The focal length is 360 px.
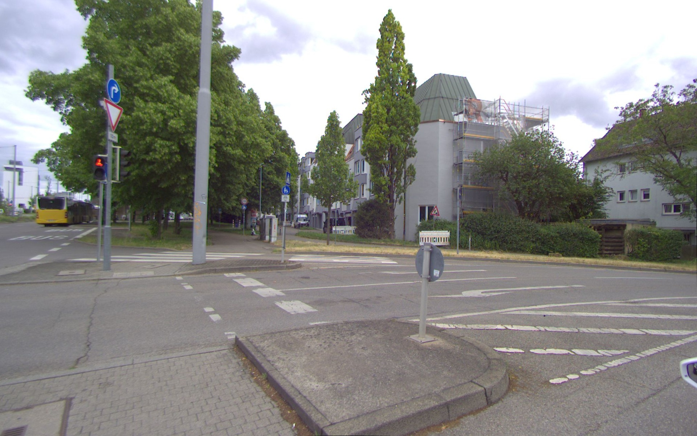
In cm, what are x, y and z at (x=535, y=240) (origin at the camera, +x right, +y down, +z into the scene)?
(1206, 124, 2336)

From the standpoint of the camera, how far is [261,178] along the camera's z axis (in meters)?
35.9

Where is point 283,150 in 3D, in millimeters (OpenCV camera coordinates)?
(-6724, -6655, 35642)

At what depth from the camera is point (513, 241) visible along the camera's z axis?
23673 mm

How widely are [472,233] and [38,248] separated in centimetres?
2240

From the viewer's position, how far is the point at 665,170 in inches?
1079

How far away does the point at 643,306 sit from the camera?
6.39 metres

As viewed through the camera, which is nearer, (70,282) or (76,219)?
(70,282)

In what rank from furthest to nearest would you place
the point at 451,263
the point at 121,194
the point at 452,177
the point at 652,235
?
the point at 452,177, the point at 652,235, the point at 121,194, the point at 451,263

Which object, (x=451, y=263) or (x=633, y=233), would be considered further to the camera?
(x=633, y=233)

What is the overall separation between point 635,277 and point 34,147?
1936 inches

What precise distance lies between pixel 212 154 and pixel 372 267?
9696 millimetres

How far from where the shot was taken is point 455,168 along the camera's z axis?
3021 centimetres

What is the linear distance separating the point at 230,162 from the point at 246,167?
4.89 m

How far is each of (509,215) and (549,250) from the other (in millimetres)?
4843

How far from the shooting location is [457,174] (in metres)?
30.3

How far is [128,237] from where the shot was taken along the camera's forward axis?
16.1 metres

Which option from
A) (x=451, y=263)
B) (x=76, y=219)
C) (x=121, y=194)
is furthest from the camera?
(x=76, y=219)

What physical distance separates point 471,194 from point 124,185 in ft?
80.6

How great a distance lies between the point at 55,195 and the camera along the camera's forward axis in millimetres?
37022

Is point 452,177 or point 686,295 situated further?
point 452,177

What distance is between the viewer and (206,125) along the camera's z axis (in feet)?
35.1

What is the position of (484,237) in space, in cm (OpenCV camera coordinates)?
(905, 110, 2417)
